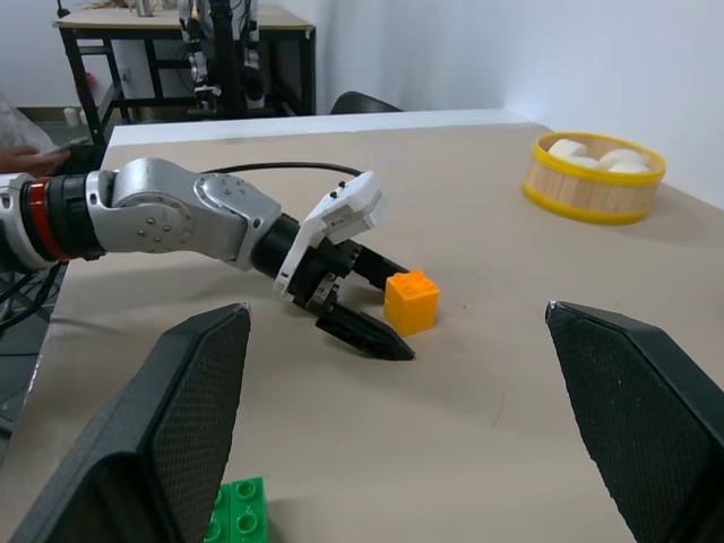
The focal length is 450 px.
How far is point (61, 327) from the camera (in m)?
0.346
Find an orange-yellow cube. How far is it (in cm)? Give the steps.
Position in the image: (411, 293)
Opposite edges: (411, 270), (411, 334)
Size in pixels = 334 - 270 = 64 px
Actual size ≈ 4.9 cm
Depth = focal length * actual size / size in pixels = 450 * 4.9 / 64 = 34.5 cm
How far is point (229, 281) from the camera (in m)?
0.397
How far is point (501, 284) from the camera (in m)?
0.413
